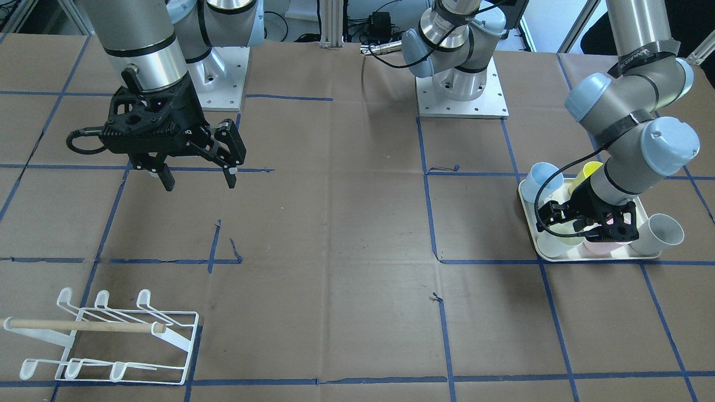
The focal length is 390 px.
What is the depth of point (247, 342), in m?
0.765
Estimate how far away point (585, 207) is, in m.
0.700
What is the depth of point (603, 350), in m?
0.789
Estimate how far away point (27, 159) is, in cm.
94.5
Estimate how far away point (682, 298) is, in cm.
85.6
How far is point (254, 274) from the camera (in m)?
0.833
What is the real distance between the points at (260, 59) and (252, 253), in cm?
61.9
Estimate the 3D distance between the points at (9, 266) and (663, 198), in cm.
152.0
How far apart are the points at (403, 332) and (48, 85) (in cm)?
114.8
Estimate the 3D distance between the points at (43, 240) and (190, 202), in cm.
31.1
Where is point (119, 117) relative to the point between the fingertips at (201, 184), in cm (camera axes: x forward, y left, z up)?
-17.0, 1.8, 6.2
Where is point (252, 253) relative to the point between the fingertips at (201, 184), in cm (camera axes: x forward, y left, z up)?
27.8, 0.0, -13.8
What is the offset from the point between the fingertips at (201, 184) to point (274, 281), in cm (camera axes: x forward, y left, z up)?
24.9, -5.4, -19.4
